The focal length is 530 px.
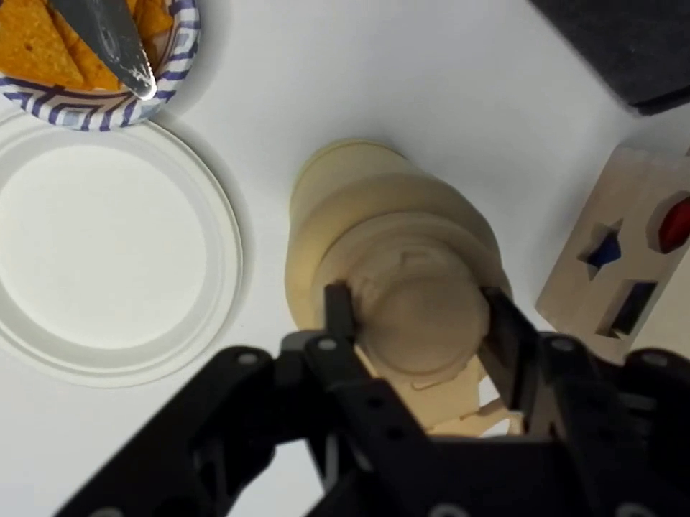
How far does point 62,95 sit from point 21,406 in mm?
271

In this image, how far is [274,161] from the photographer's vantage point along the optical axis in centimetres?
38.9

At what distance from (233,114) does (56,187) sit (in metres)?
0.144

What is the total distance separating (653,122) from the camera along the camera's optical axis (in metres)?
0.398

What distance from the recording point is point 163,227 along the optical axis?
1.297 ft

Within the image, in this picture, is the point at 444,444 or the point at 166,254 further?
the point at 166,254

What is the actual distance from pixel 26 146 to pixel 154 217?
0.100 meters

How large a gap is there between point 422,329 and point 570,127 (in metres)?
0.301

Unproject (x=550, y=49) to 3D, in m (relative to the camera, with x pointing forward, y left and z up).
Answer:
(0.378, -0.143, 0.146)

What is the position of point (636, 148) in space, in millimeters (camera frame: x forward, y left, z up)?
(380, -202, 76)

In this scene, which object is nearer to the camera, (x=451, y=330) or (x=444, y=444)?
(x=444, y=444)

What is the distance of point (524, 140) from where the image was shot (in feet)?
1.298

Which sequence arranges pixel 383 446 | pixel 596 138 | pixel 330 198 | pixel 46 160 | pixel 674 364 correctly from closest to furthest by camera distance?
pixel 383 446 < pixel 674 364 < pixel 330 198 < pixel 46 160 < pixel 596 138

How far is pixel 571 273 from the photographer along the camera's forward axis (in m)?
0.403

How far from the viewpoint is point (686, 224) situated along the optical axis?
1.134 feet

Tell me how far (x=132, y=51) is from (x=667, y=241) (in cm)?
36.1

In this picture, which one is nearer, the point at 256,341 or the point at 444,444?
the point at 444,444

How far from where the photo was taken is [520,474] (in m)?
0.090

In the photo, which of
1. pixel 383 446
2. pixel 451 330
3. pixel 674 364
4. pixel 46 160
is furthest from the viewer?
pixel 46 160

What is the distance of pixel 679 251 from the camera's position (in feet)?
0.978

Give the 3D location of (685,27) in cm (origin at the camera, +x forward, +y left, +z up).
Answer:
(34.1, -21.1, 14.4)

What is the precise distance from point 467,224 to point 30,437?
17.53 inches

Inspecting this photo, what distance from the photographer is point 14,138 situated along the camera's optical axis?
14.10 inches
